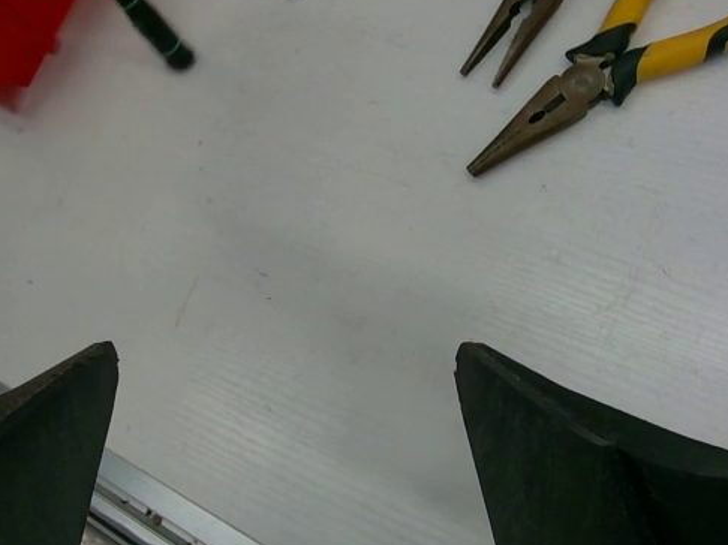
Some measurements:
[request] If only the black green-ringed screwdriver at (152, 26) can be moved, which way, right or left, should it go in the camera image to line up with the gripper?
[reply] Right.
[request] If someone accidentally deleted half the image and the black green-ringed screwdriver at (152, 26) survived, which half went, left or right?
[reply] Right.
